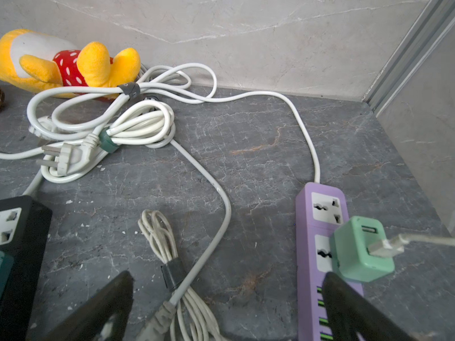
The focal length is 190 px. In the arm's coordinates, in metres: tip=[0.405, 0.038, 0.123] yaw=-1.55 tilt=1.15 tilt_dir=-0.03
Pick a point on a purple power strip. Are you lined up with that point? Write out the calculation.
Purple power strip: pixel (316, 228)
Going straight down, the gripper lands at: (220, 306)
Gap right in the picture ~ 0.097 m
Gap up in the picture ~ 0.063 m
Picture right, in the arm's axes = (cos(yaw), sin(yaw)) = (cos(-1.55), sin(-1.55)) = (0.021, -1.000)
Picture up, in the arm's axes = (-sin(yaw), cos(yaw)) = (1.000, 0.021)
Move = gap right * picture right + gap up * picture up = 0.097 * (0.021, -1.000) + 0.063 * (1.000, 0.021) = (0.065, -0.096) m
New position = tip + move = (0.405, 0.038) + (0.065, -0.096) = (0.470, -0.058) m
Distance to move = sqrt(0.065**2 + (-0.096)**2) = 0.116 m
Lined up (within 0.02 m)? 0.116 >= 0.02, so no
